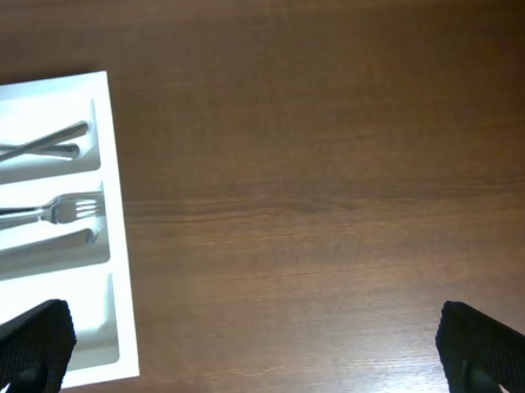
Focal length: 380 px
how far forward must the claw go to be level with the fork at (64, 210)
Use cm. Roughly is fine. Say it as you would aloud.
Thirty-two centimetres.
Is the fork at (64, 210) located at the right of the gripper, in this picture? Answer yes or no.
No.
